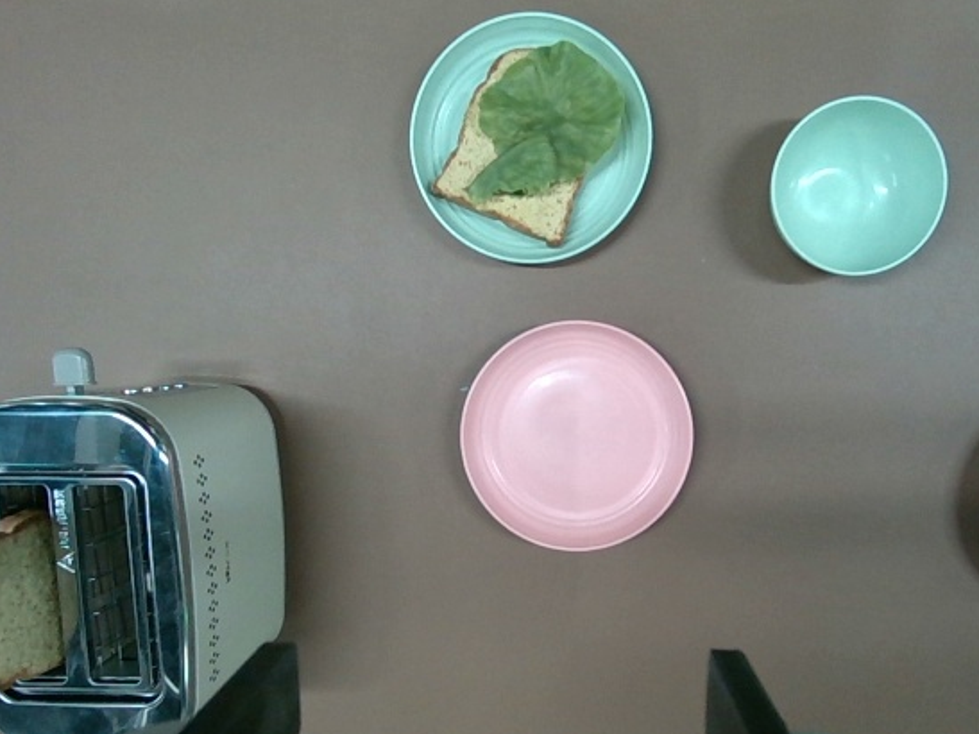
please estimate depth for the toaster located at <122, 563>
48.3 cm
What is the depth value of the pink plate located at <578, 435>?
61.5 cm
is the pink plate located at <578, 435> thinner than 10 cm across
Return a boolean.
false
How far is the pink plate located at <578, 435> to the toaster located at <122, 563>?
36.2 cm
